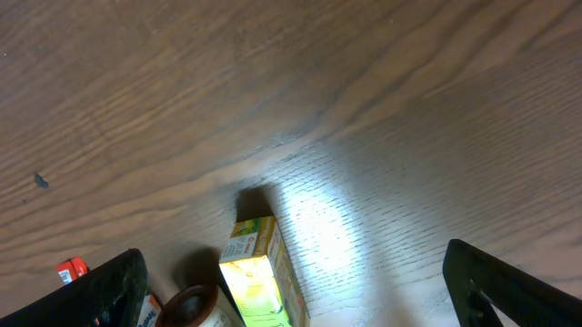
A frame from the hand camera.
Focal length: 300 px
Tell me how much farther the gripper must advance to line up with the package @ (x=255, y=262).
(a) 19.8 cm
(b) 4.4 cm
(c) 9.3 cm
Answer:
(c) 9.3 cm
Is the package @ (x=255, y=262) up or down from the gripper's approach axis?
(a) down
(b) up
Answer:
(a) down
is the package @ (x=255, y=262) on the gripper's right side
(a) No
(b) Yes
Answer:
(a) No
